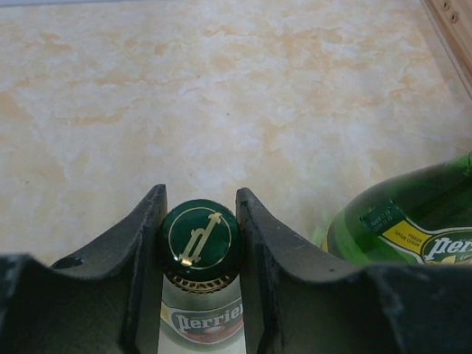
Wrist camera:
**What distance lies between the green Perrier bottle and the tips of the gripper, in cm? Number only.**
10.9

